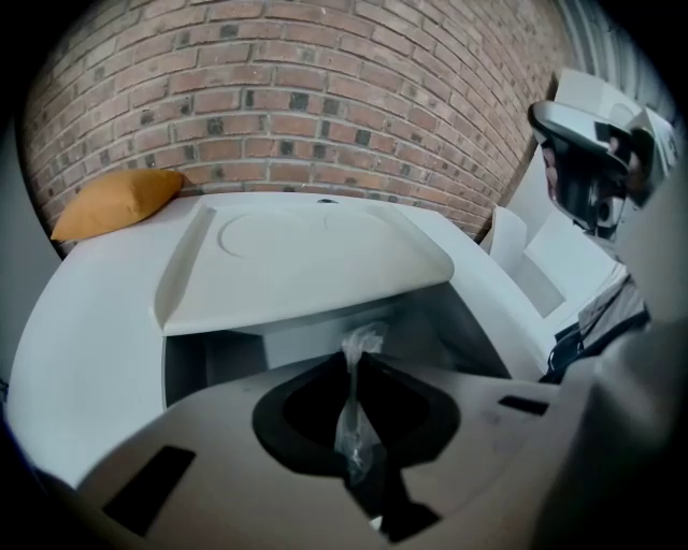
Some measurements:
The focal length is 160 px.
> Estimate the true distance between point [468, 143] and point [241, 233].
0.792 metres
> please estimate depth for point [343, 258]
0.135 metres
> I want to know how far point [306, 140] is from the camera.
0.332 metres
